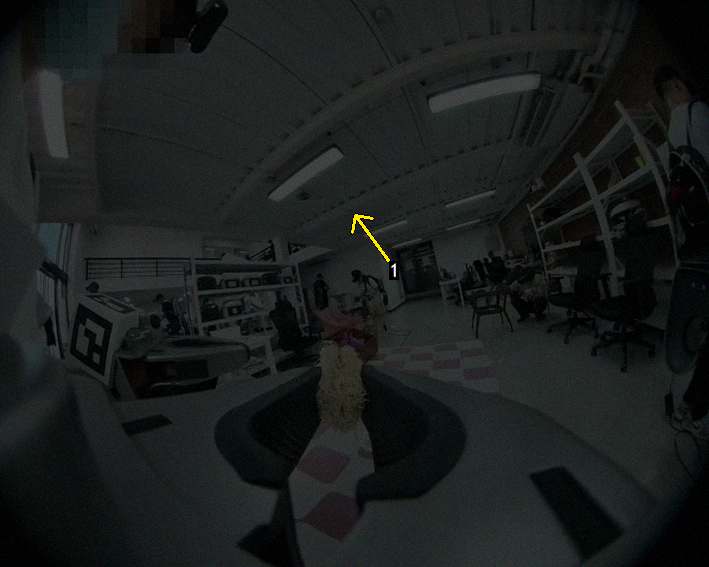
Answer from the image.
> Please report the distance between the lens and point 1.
4.20 m.
